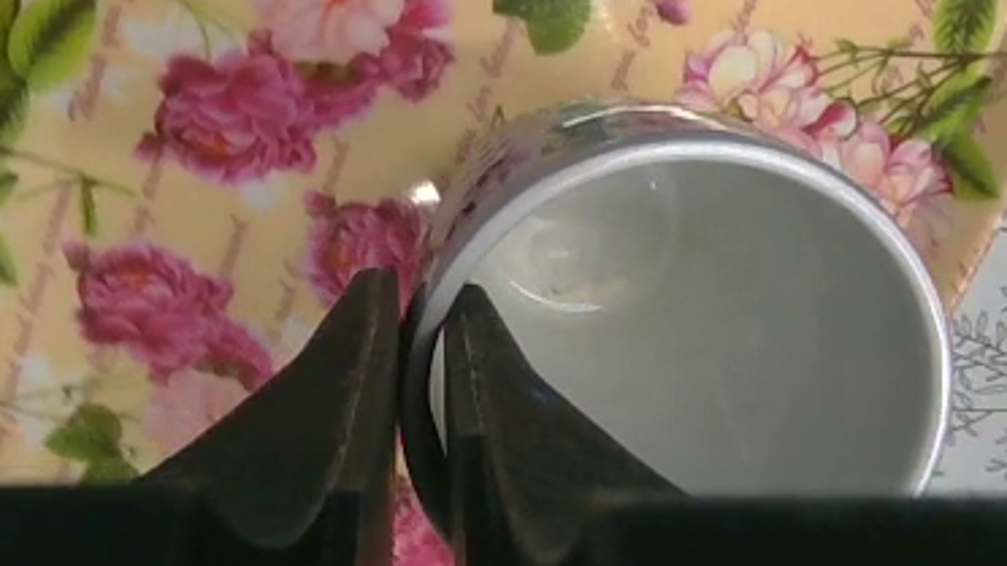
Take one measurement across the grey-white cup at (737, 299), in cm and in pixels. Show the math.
Real size ≈ 6.4 cm
Edges: (411, 324), (932, 285)
Apparent size = √((932 − 411)² + (324 − 285)²) = 522 px
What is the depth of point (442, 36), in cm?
21.3
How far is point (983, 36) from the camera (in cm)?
21.8
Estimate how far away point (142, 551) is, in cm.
3.7
